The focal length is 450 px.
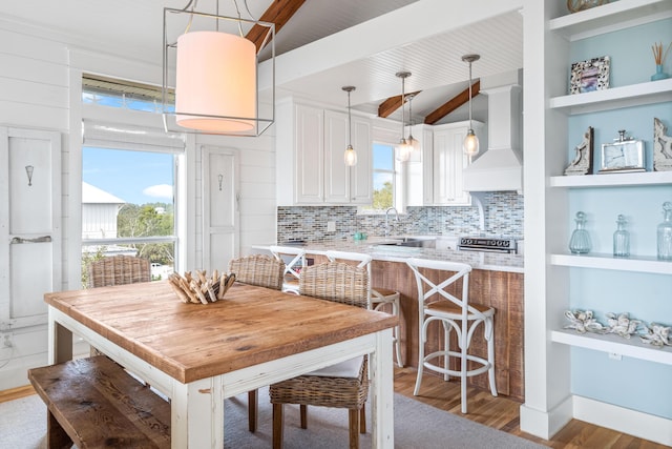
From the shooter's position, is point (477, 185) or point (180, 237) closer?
point (180, 237)

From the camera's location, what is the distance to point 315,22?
4258 millimetres

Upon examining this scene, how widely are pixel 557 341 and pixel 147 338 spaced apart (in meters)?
2.13

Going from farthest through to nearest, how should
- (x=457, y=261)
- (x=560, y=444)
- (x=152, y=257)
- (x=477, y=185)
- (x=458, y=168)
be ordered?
(x=458, y=168) > (x=477, y=185) > (x=152, y=257) > (x=457, y=261) > (x=560, y=444)

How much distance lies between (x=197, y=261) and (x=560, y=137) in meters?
3.26

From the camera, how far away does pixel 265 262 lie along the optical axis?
2.99m

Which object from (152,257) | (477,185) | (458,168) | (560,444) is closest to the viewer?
(560,444)

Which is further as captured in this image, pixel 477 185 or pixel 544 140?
pixel 477 185

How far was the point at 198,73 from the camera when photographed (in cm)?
188

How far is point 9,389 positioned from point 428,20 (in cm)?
393

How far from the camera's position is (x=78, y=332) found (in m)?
2.12

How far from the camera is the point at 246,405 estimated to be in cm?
290

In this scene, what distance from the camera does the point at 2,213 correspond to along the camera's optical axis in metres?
3.24

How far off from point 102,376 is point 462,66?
3.28 meters

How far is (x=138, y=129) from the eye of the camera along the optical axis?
3.95 m

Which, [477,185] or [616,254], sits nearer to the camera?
[616,254]

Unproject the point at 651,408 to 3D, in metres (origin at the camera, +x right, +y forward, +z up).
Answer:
(1.73, 2.49, -1.01)

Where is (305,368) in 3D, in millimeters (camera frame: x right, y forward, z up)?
(-113, 1657, -527)

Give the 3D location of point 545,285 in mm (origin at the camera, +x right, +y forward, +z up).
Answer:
(1161, 2508, -338)

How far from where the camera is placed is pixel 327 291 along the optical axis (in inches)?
96.8

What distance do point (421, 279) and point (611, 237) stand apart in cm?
119

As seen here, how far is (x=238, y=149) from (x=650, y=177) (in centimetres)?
354

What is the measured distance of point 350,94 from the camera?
458 centimetres
